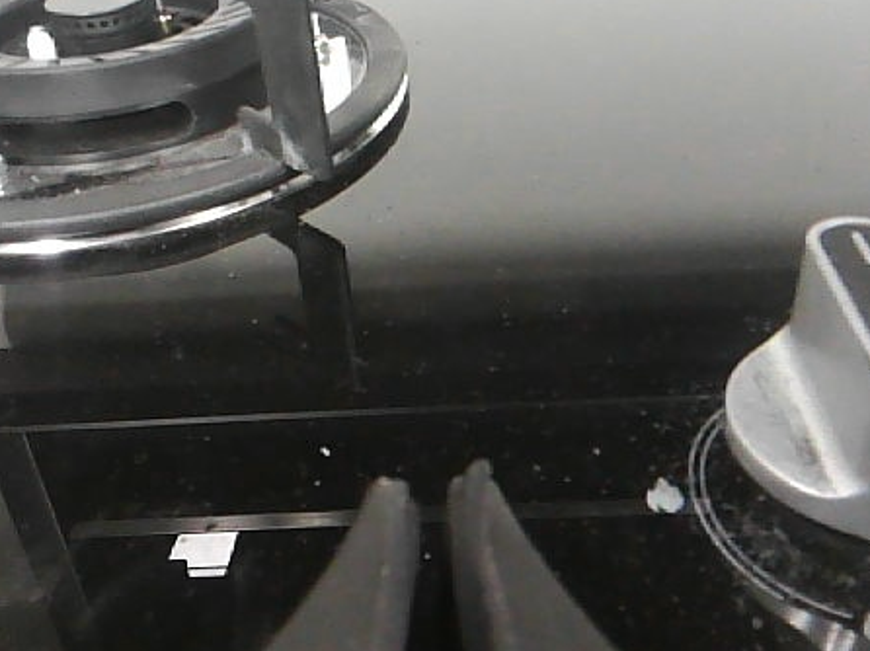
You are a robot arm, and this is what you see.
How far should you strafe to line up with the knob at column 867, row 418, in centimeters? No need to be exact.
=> right by 6 cm
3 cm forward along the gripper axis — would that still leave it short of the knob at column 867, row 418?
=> nope
